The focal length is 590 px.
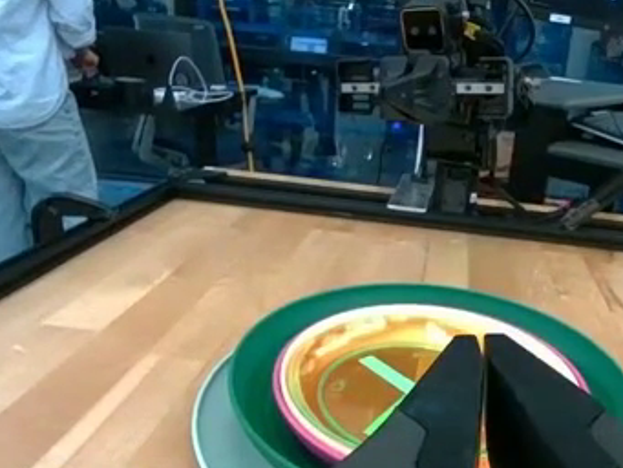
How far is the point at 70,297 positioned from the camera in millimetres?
514

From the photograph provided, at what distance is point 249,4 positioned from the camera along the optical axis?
10.969 feet

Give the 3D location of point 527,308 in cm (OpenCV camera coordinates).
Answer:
(16.2, 5.6, 42.3)

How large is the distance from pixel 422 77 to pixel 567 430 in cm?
53.2

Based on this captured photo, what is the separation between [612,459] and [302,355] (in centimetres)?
31.5

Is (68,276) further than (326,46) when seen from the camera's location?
No

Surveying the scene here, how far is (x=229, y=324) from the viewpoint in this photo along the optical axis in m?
0.478

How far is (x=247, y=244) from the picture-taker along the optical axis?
642mm

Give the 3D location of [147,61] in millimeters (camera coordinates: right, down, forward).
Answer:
(-540, -583, 2152)

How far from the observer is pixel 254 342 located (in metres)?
0.379

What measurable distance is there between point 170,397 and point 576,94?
976 millimetres

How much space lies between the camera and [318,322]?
405mm

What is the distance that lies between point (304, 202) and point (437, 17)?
0.282 m

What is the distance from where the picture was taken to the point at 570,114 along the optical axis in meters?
0.978

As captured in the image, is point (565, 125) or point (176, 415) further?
point (565, 125)

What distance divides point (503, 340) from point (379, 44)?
3367 millimetres

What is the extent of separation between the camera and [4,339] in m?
0.449

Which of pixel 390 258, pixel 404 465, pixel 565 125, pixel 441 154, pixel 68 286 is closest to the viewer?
pixel 404 465

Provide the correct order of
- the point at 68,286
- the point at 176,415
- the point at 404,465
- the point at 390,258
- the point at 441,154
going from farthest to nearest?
the point at 441,154 → the point at 390,258 → the point at 68,286 → the point at 176,415 → the point at 404,465

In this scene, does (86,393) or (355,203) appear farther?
(355,203)

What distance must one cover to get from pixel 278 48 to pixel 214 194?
277.1 cm

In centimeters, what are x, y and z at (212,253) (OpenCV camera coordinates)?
(-9.4, 1.9, 61.2)

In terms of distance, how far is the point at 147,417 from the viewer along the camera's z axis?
0.366m
